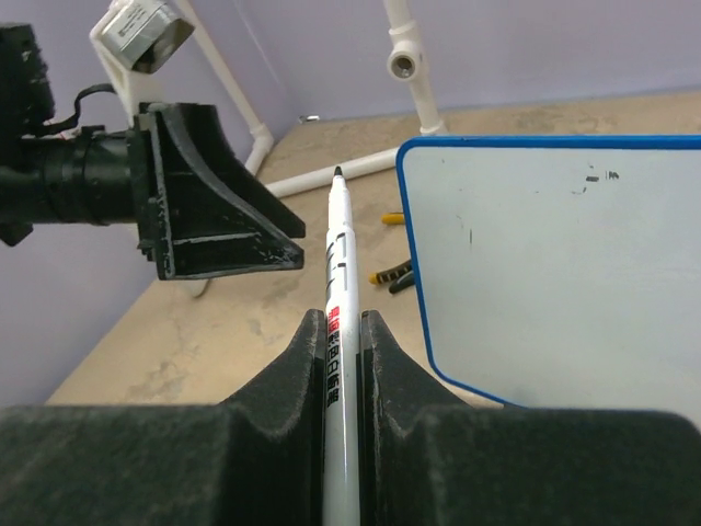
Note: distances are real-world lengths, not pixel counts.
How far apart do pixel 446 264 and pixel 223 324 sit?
0.382 metres

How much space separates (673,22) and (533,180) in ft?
1.509

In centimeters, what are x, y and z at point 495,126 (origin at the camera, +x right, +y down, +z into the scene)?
(20.4, -19.1, 66.8)

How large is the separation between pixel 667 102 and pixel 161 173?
575mm

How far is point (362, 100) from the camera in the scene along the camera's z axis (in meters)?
0.883

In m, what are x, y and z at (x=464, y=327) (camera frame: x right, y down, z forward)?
(0.085, 0.048, 0.354)

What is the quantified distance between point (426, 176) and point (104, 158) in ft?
0.659

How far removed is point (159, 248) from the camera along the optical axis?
273 millimetres

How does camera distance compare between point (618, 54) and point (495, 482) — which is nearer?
point (495, 482)

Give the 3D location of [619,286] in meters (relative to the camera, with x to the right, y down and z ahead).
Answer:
(0.143, 0.013, 0.250)

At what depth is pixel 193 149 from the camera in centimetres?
26.9

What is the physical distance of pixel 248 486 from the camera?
0.126ft

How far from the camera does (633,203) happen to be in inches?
8.94

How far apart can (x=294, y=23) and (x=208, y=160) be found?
0.598m

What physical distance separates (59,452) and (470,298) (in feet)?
1.034

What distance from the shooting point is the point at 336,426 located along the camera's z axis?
94 mm

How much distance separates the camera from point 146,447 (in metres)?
0.034

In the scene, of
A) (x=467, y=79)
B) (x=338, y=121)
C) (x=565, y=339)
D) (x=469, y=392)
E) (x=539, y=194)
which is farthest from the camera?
(x=338, y=121)

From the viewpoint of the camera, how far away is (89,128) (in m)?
0.294

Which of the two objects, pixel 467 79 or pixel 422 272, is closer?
pixel 422 272

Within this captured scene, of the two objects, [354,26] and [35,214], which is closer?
[35,214]

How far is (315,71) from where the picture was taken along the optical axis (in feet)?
2.928

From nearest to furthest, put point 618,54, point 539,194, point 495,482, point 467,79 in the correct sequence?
point 495,482 < point 539,194 < point 618,54 < point 467,79
